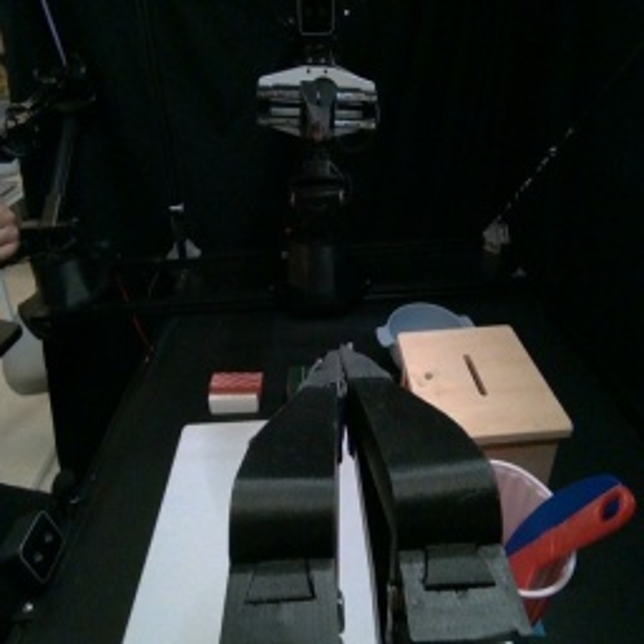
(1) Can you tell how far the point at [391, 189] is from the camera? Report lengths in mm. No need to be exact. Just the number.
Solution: 952
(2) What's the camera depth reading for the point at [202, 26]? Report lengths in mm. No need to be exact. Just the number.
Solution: 834
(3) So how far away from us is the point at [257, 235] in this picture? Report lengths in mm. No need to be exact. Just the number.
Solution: 977
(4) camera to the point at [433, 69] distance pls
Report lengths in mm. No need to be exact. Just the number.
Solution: 879
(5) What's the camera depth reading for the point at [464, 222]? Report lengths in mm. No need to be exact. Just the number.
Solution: 985
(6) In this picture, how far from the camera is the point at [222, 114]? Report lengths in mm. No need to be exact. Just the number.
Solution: 890
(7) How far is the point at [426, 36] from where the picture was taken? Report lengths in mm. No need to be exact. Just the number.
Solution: 856
